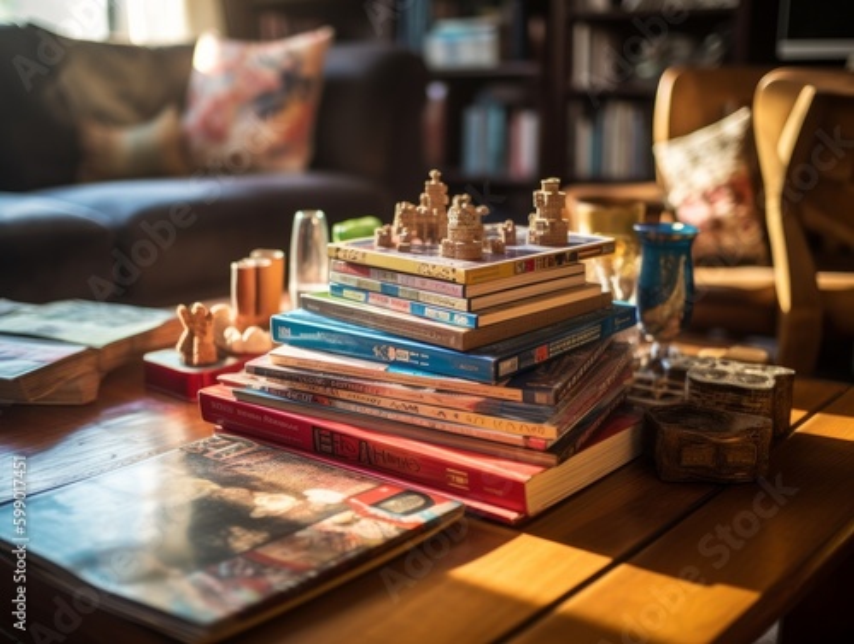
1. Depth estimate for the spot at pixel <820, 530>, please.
1.24 m
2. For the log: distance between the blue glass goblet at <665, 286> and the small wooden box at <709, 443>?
0.29 m
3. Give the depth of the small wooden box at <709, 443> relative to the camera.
1.31 m
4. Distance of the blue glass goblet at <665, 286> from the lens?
1.57 m
